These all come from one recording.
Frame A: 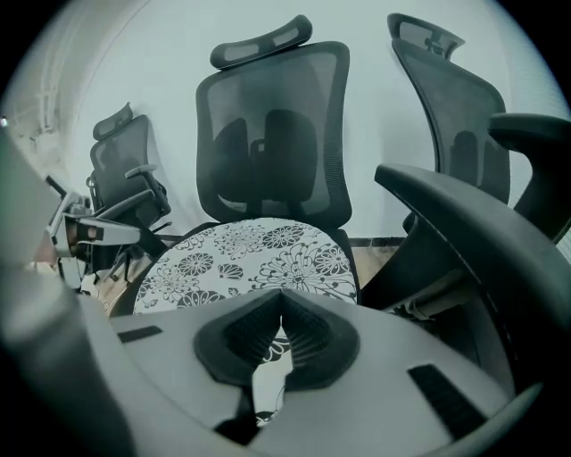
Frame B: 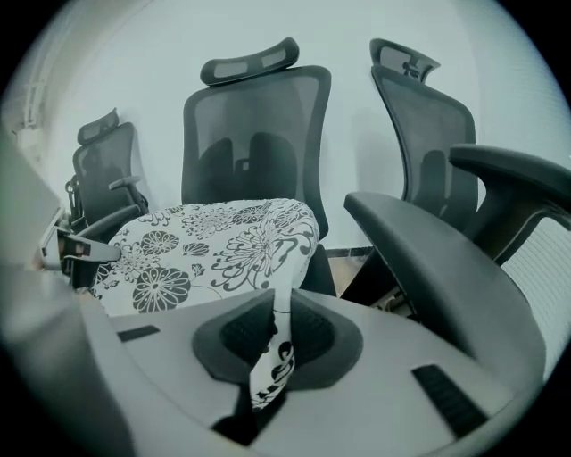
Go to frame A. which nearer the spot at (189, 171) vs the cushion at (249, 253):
The cushion at (249, 253).
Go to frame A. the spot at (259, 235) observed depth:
32 centimeters.
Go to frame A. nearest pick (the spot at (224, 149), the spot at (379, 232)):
The spot at (224, 149).
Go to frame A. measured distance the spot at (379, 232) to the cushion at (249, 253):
79 centimeters.
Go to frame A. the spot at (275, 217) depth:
41 centimeters.
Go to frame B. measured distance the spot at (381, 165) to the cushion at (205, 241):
79 centimeters.
